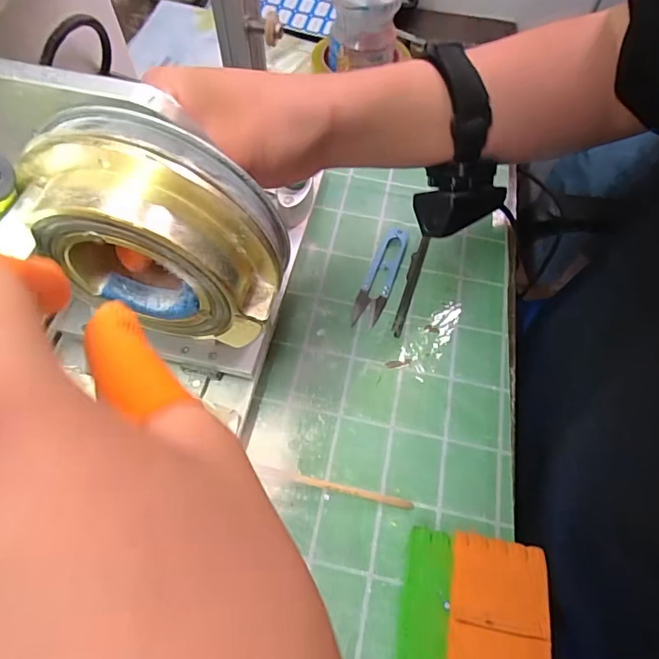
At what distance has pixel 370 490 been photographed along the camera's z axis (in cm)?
30.5

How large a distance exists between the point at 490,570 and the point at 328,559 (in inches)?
3.77

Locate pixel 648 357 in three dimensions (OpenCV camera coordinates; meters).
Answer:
(0.170, 0.015, 0.242)

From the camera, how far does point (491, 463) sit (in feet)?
1.033

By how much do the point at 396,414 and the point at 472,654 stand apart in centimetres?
14.4

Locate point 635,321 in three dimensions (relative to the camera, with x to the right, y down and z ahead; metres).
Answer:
(0.173, -0.004, 0.256)

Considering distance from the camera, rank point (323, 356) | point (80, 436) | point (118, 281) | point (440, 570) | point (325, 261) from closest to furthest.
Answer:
1. point (80, 436)
2. point (118, 281)
3. point (440, 570)
4. point (323, 356)
5. point (325, 261)

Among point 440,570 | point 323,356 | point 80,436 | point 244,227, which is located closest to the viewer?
point 80,436

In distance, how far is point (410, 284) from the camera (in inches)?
14.72

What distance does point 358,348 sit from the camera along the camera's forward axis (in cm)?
35.4

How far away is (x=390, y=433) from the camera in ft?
1.057

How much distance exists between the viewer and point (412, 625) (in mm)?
261

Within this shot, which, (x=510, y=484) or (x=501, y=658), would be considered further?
(x=510, y=484)

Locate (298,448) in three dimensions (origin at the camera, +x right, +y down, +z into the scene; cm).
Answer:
(-2.2, 8.3, 31.6)

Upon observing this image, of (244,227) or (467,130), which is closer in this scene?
(244,227)

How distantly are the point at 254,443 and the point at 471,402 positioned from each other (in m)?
0.160

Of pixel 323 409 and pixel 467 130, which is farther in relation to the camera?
pixel 323 409

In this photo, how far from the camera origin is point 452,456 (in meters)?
0.316

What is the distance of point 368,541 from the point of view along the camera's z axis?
0.945ft

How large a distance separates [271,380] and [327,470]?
0.256 feet

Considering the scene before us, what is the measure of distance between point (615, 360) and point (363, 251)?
21.2cm

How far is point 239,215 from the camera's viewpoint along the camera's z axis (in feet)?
0.597

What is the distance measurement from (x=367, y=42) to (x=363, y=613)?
0.453m
